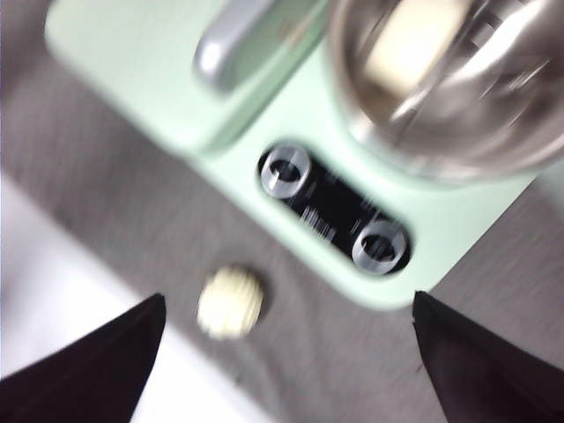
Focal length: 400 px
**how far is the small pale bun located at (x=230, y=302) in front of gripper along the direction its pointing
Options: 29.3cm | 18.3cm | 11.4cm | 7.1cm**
18.3cm

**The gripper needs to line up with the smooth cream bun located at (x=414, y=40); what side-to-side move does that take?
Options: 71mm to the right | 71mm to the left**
71mm to the right

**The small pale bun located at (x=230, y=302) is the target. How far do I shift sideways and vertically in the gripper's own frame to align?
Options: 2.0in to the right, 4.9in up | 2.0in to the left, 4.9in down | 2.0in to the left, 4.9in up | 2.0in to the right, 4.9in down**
2.0in to the left, 4.9in down

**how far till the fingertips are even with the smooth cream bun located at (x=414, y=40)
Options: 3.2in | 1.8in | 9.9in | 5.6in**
5.6in

